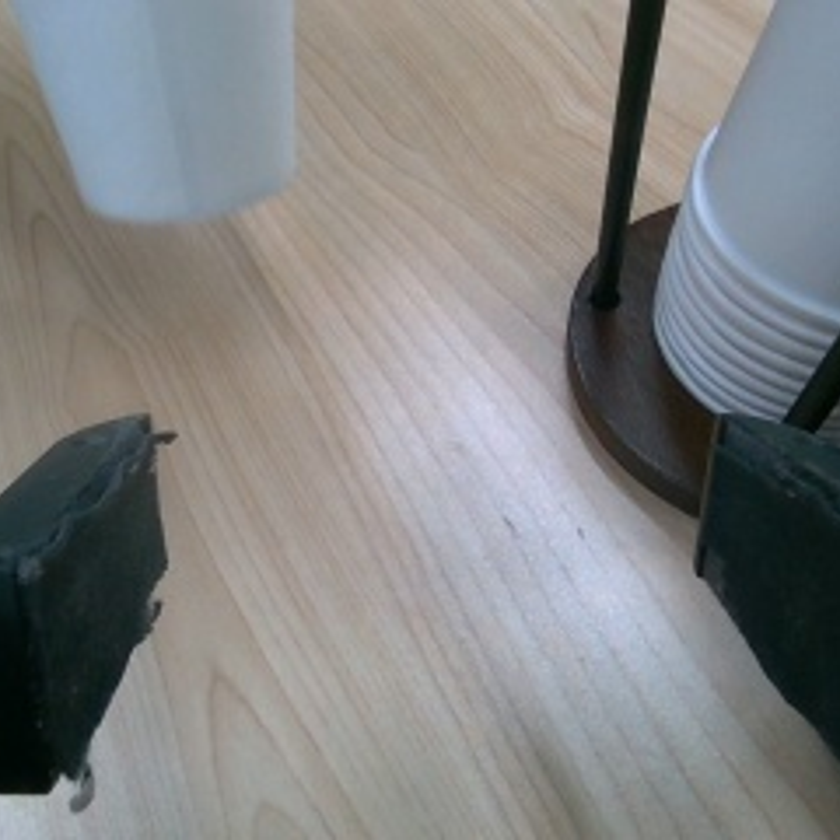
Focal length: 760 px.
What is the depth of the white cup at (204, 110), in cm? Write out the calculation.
Actual size ≈ 5.2 cm
Opposite edges: (50, 110), (292, 110)
Size in pixels = 292 - 50 = 242 px
Depth = focal length * actual size / size in pixels = 760 * 5.2 / 242 = 16.3 cm
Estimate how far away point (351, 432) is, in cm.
20.9
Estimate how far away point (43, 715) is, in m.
0.067
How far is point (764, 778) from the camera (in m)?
0.153
